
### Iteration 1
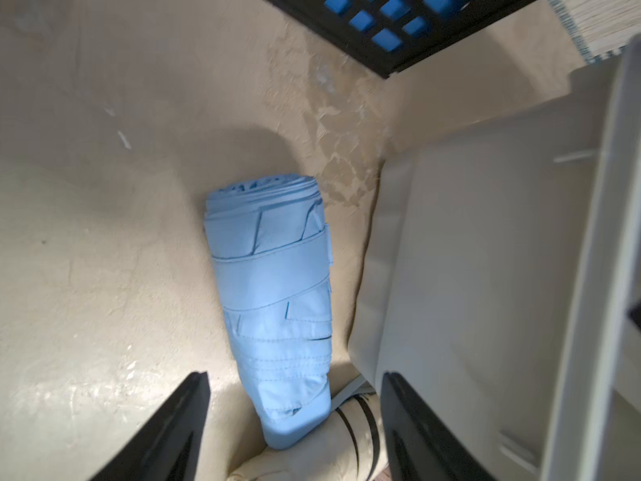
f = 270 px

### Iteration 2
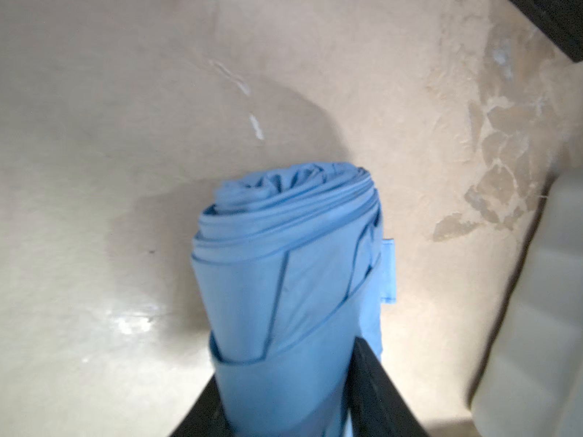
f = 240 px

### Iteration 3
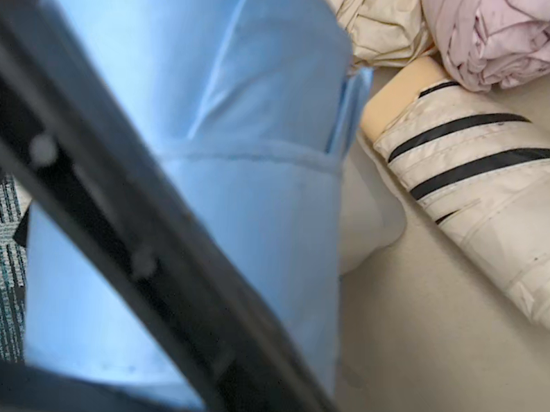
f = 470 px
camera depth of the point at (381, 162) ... 36 cm
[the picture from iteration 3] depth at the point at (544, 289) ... 25 cm
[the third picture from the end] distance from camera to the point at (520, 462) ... 12 cm
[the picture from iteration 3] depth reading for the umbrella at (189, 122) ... 6 cm
